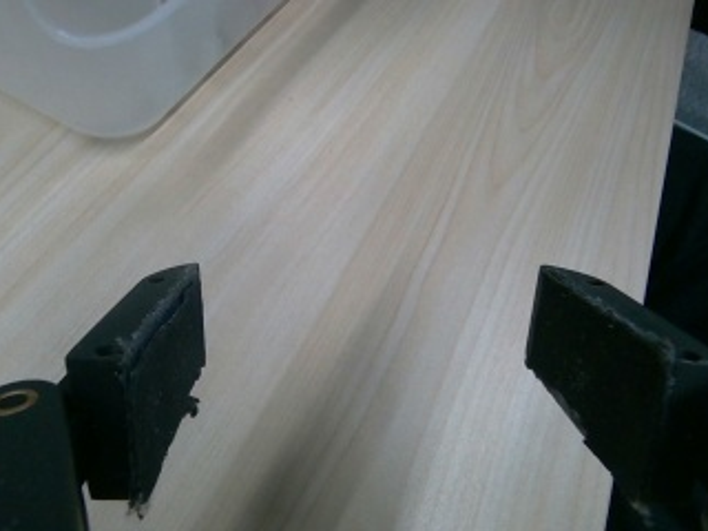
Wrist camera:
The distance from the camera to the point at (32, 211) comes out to 15.4cm.
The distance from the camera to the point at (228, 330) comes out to 15.0cm.
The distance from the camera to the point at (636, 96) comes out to 25.3cm.
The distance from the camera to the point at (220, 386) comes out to 14.2cm.
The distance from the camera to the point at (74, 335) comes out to 13.9cm.
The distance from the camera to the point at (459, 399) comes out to 15.5cm.
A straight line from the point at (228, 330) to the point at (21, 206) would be 8.3cm long.
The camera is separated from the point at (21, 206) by 15.4cm.
